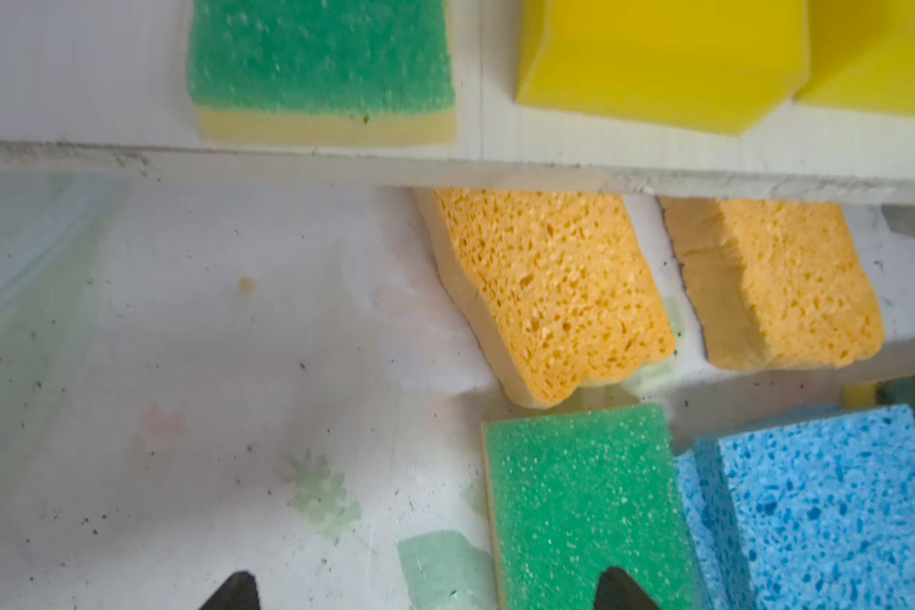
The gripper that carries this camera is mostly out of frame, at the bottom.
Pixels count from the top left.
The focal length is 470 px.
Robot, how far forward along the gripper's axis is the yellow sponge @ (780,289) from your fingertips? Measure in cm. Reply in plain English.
The forward offset of the yellow sponge @ (780,289) from the gripper's fingertips along the approach axis is 10.0 centimeters.
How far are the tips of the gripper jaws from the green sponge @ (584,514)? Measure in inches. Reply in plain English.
The distance from the fingertips to the green sponge @ (584,514) is 3.6 inches.
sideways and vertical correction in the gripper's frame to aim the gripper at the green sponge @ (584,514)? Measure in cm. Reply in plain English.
In the tool frame, pointing the fingers straight at the green sponge @ (584,514) calls for a shift of 5.6 centimeters right and 4.1 centimeters down.
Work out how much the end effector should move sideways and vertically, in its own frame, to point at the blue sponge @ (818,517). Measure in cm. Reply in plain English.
The alignment correction needed for the blue sponge @ (818,517) in the gripper frame is 13.6 centimeters right and 3.9 centimeters down.
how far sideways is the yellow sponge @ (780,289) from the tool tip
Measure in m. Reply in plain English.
Lining my fingers up with the yellow sponge @ (780,289) takes a sideways move of 0.132 meters right.
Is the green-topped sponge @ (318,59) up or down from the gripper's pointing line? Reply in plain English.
In the end effector's frame, pointing straight at the green-topped sponge @ (318,59) requires the gripper to move up.
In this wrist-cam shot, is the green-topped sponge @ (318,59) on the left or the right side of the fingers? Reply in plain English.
With respect to the fingers, the green-topped sponge @ (318,59) is located on the left.
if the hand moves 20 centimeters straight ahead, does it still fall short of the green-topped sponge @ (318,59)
No.
